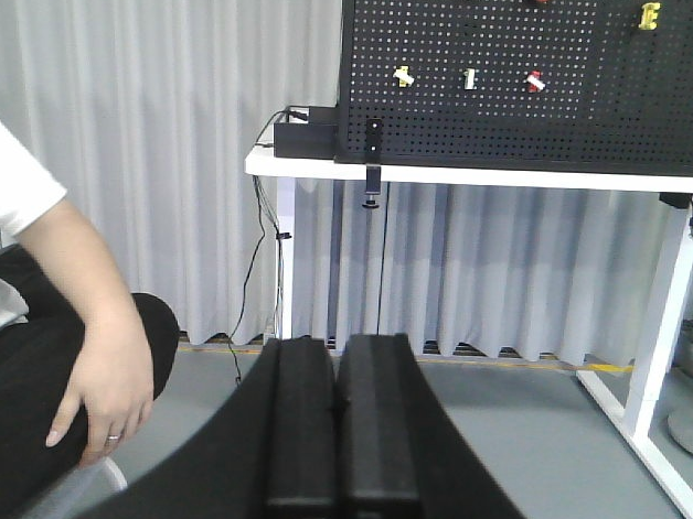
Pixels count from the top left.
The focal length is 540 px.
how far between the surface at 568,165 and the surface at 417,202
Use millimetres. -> Roughly 757 mm
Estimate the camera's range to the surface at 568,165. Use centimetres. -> Roughly 110.6 cm
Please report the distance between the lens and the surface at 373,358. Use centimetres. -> Roughly 10.5 cm
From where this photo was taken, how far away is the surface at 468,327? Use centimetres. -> Roughly 204.3 cm
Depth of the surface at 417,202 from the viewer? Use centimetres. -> Roughly 183.4 cm
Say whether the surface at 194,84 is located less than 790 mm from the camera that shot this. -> Nope
